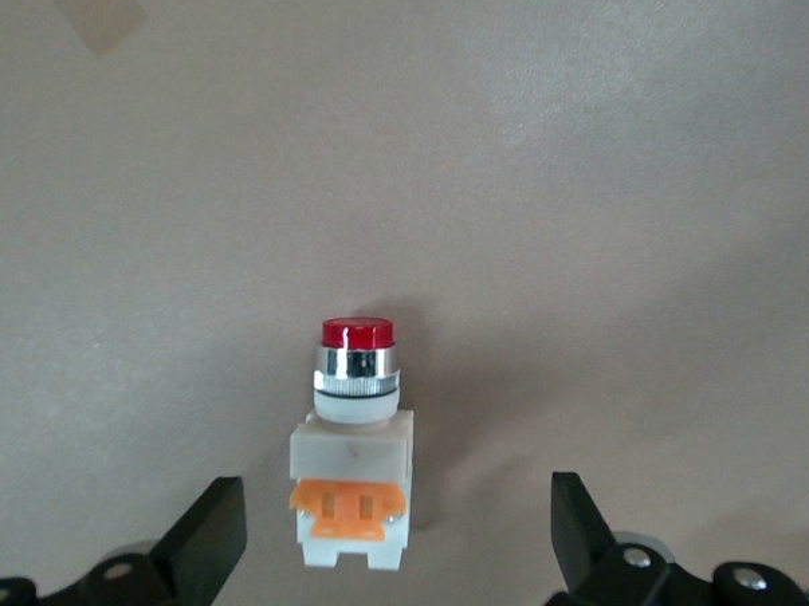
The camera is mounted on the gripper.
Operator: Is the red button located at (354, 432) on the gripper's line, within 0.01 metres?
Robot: No.
